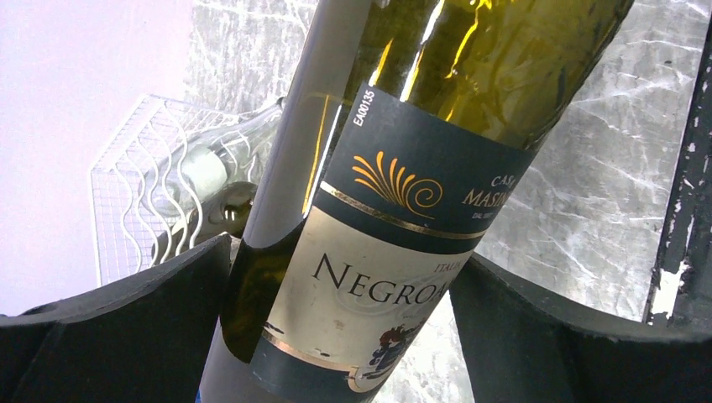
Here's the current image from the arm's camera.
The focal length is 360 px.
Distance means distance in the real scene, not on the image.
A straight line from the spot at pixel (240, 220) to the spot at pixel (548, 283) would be 33 centimetres long.
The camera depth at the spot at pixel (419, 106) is 9 centimetres.
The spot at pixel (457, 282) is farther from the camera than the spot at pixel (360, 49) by 5 centimetres.
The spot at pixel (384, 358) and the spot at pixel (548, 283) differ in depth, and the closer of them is the spot at pixel (384, 358).
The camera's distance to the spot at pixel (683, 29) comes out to 24 centimetres.
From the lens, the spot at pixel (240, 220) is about 43 centimetres away.
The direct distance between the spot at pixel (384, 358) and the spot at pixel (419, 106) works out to 7 centimetres.
